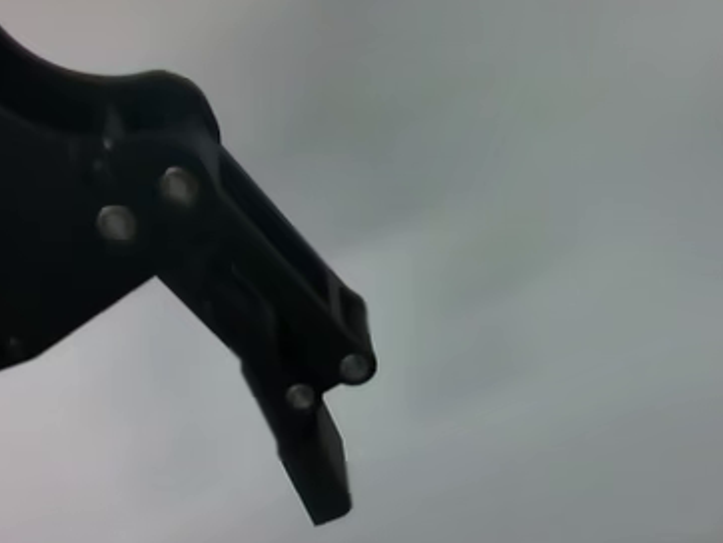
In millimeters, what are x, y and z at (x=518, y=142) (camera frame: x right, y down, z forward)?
(41, -34, 314)

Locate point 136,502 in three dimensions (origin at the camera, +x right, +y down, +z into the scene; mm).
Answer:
(-56, 58, 306)

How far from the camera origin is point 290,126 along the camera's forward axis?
1.130 feet

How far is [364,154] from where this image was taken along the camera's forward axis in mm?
330

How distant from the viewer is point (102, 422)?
321mm

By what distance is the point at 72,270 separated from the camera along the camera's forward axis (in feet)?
0.484

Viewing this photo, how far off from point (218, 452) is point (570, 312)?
94 mm

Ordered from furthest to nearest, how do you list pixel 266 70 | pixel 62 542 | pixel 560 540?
1. pixel 266 70
2. pixel 62 542
3. pixel 560 540

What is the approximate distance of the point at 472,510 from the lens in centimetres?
27.3

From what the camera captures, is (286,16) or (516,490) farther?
(286,16)

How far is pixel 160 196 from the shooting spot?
0.473 ft

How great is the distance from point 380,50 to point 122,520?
146mm

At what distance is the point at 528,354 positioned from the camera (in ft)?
0.937

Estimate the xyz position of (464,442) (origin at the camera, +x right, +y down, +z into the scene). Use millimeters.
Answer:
(24, 40, 281)

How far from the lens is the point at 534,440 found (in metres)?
0.275

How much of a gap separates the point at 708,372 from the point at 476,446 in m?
0.056

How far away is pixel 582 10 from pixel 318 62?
0.077 m

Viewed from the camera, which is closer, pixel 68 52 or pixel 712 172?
pixel 712 172

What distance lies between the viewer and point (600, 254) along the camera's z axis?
0.954 feet

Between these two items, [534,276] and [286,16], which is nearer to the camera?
[534,276]

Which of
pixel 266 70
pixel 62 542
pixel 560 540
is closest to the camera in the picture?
pixel 560 540

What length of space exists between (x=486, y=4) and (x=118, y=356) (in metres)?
0.140

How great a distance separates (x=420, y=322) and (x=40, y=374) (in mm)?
109
